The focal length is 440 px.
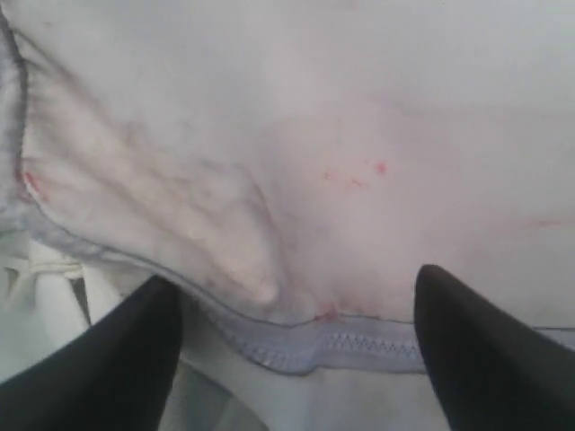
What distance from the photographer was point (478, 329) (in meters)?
0.085

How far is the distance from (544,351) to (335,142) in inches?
3.65

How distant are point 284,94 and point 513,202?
0.286 ft

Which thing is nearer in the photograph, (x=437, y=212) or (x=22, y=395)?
(x=22, y=395)

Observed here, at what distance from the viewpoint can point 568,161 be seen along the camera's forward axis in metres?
0.154

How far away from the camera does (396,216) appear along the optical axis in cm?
15.2

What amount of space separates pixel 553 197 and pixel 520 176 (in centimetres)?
1.3

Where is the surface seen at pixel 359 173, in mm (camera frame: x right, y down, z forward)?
(25, -8, 152)

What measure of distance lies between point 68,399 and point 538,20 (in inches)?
6.76

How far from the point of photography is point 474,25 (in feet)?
0.503

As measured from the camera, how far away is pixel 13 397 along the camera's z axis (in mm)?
67

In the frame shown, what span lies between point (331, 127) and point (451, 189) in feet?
0.153

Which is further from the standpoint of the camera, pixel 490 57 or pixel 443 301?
pixel 490 57

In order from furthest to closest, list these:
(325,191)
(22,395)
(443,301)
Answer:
(325,191), (443,301), (22,395)

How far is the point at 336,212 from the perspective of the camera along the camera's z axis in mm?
151

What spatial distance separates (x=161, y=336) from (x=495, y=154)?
12.2 cm

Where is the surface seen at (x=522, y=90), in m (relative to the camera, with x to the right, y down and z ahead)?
(0.081, -0.036, 0.153)

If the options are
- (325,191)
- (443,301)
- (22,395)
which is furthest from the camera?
(325,191)

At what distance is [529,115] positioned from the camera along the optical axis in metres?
0.152

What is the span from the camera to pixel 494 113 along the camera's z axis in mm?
153

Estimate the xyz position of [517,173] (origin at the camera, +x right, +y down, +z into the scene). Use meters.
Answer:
(0.080, -0.008, 0.154)

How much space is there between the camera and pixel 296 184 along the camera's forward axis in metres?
0.150
